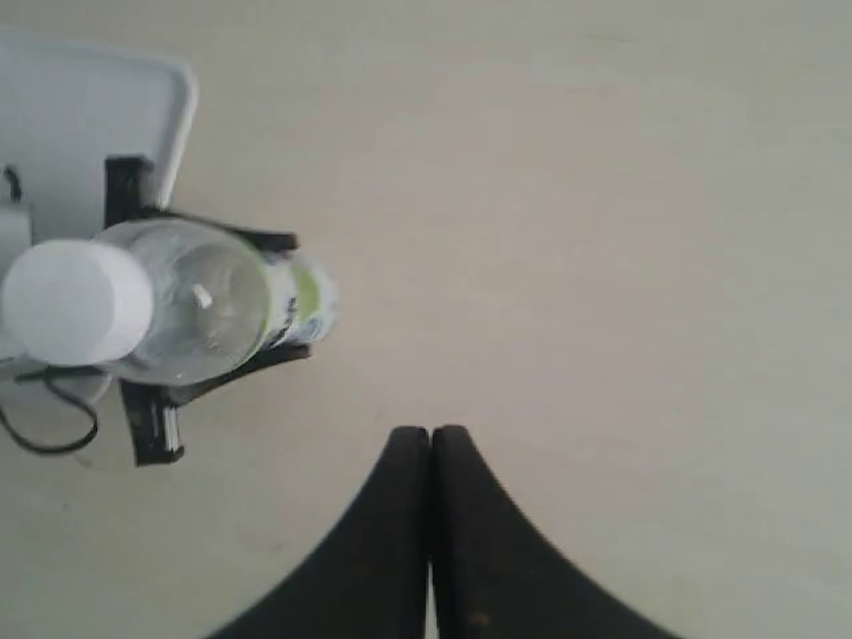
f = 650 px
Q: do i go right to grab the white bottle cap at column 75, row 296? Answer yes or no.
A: no
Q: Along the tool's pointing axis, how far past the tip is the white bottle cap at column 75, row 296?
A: Still 87 mm.
